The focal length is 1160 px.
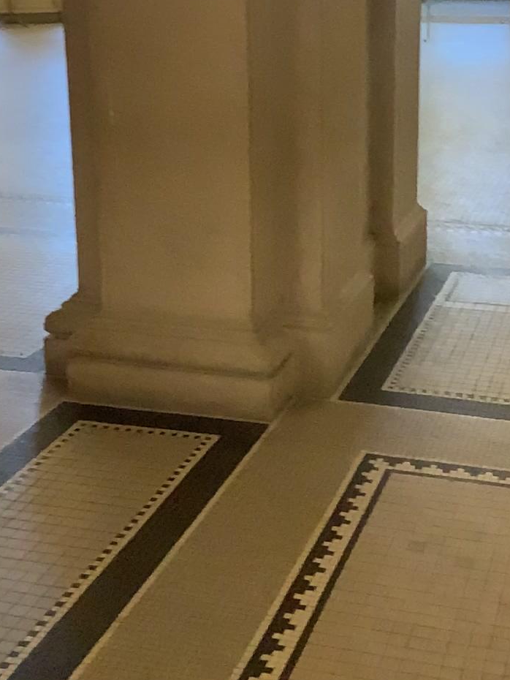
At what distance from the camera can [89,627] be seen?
8.90 ft

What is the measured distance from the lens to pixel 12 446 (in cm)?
360

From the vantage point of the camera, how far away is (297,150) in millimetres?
3854

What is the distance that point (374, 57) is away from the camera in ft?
12.9

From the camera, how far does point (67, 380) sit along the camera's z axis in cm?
386

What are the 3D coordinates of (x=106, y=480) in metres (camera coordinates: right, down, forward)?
(-0.42, 0.39, 3.40)

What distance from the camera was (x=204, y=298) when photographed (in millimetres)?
3802

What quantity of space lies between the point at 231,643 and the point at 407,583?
1.53ft

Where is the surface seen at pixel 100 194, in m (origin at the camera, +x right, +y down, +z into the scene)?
(-0.50, -0.47, 3.79)

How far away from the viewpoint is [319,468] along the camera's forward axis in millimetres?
3417

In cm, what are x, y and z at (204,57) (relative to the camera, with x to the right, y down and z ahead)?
(-16, -87, 353)

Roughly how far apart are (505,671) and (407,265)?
2288 mm

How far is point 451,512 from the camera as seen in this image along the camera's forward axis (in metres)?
3.16

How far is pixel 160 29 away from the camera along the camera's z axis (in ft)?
11.6
